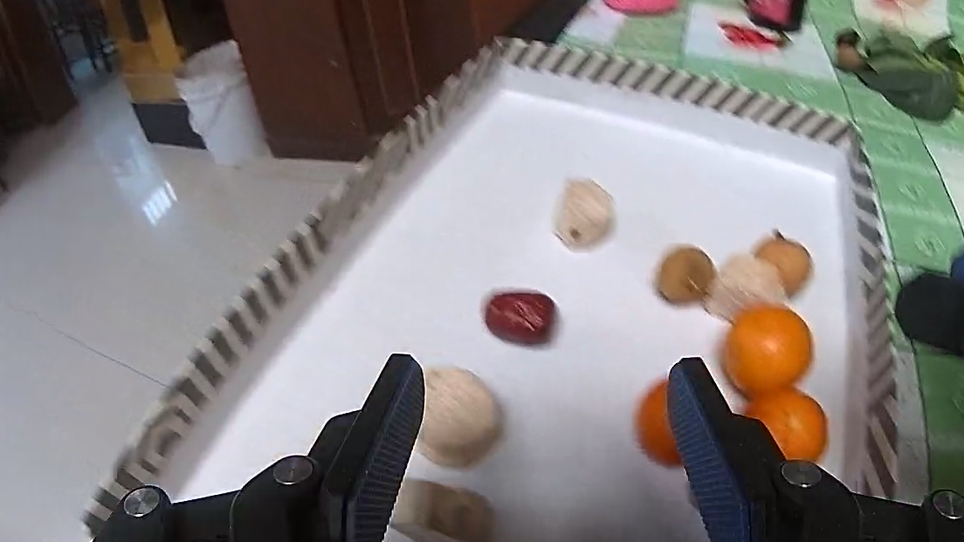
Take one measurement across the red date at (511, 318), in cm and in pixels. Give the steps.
Actual size: about 2.7 cm
Endpoints: (484, 318), (555, 318)
Size in the image = 555 - 484 = 71 px
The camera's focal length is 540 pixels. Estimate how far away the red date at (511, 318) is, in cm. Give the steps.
Depth = focal length * actual size / size in the image = 540 * 2.7 / 71 = 20.5 cm
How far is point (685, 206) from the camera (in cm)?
26.4
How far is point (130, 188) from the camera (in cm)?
160.3
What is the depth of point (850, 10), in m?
0.510
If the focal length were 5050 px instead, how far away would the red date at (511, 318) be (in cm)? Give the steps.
Depth = focal length * actual size / size in the image = 5050 * 2.7 / 71 = 192.0 cm
